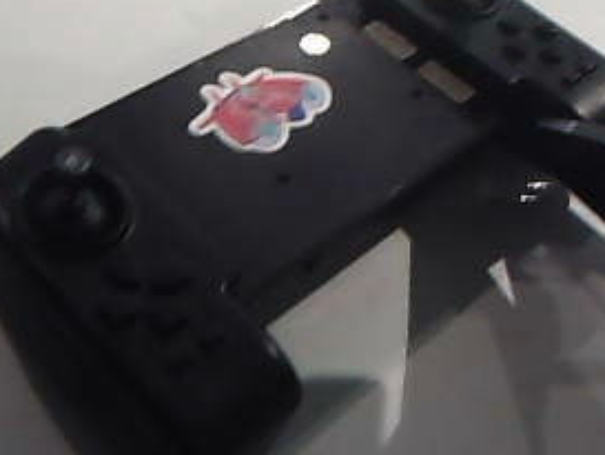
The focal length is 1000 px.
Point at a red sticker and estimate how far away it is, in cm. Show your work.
Location: (253, 112)
Edge pixels: (203, 101), (313, 118)
Size in the image = √((313 - 203)² + (118 - 101)²) = 111 px
True size ≈ 3.7 cm
Depth = focal length × true size / size in the image = 1000 × 3.7 / 111 = 33.3 cm
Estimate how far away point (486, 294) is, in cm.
33.7
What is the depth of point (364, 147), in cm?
32.6
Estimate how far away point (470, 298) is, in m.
0.34
